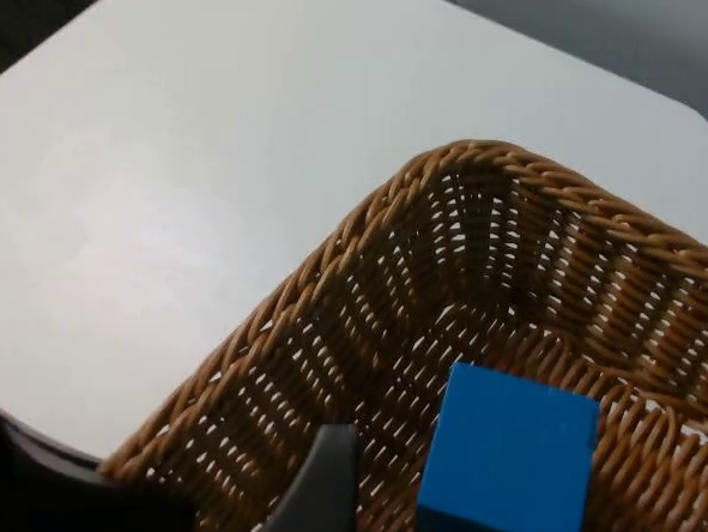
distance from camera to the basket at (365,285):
29.3 centimeters.
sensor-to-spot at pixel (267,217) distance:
50.8 centimeters.
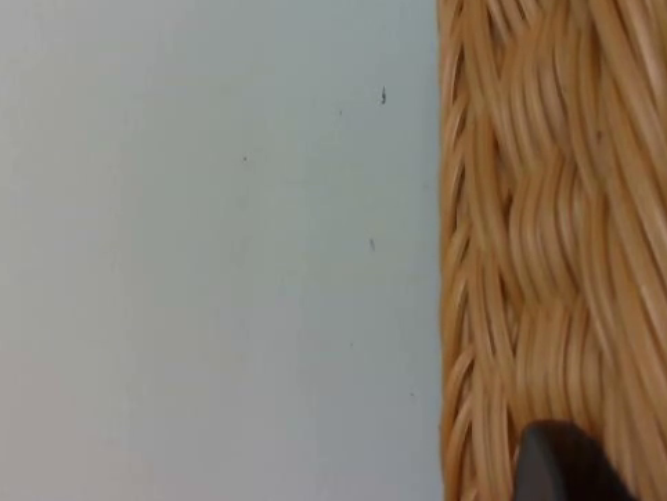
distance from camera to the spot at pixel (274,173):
30.1 centimeters.
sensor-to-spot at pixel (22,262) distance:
24.8 centimeters.
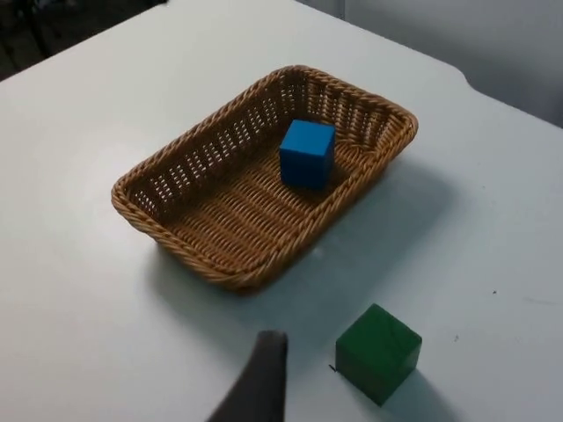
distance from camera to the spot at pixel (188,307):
51.1 centimeters.
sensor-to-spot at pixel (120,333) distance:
49.6 centimeters.
